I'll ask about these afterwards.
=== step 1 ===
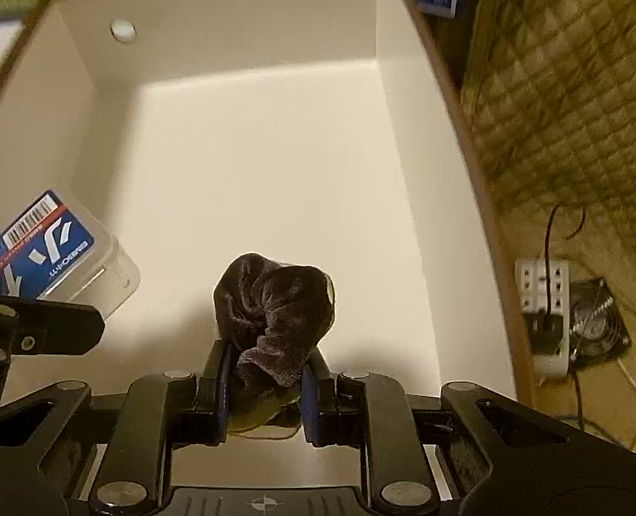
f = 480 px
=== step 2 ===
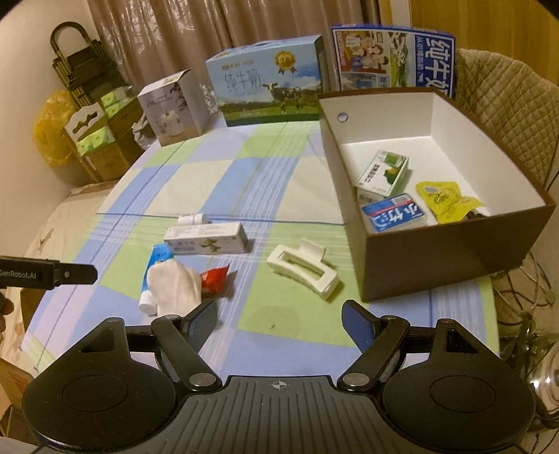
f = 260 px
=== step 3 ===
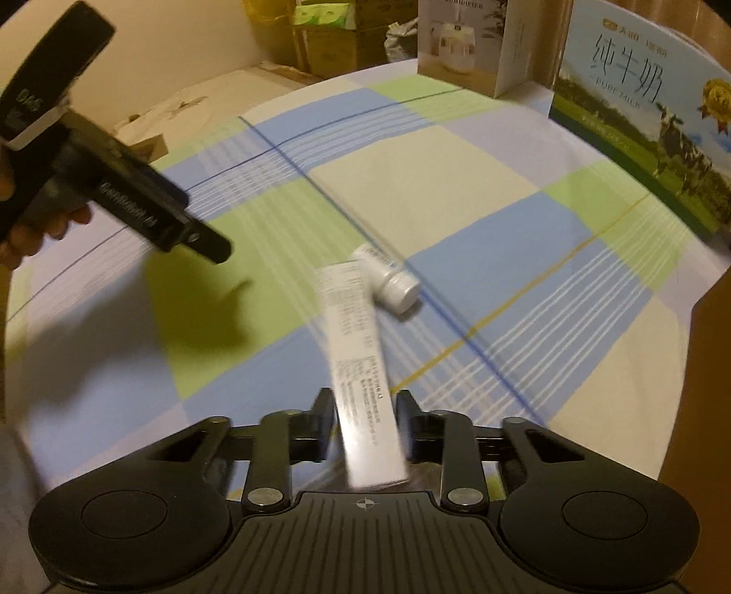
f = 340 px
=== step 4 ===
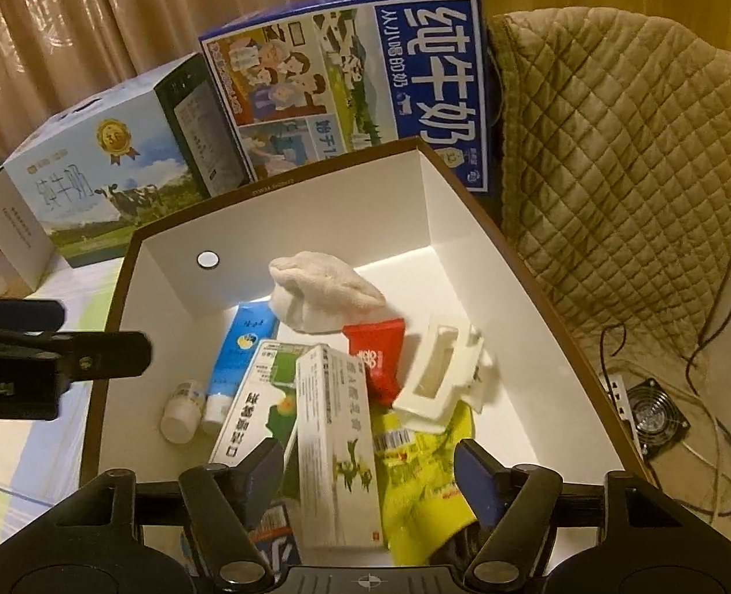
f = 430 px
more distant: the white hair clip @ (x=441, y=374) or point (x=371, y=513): The white hair clip @ (x=441, y=374)
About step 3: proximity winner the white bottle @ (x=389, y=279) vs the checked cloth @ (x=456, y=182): The white bottle
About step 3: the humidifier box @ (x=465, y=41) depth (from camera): 32.8cm
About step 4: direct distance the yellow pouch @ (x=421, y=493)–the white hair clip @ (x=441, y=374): 8.1cm
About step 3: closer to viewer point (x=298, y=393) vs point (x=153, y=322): Point (x=298, y=393)
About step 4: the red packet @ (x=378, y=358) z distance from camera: 29.7cm
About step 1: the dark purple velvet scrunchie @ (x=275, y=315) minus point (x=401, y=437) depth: 5.1cm
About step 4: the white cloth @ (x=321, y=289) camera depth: 30.4cm
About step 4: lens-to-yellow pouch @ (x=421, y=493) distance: 22.4cm
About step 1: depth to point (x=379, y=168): 31.7cm
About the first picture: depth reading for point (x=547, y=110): 48.4cm
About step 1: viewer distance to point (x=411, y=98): 26.4cm
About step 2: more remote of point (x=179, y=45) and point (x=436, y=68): Point (x=179, y=45)
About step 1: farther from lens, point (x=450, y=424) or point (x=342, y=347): Point (x=342, y=347)
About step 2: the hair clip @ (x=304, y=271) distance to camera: 31.2cm
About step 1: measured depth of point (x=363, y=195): 30.7cm
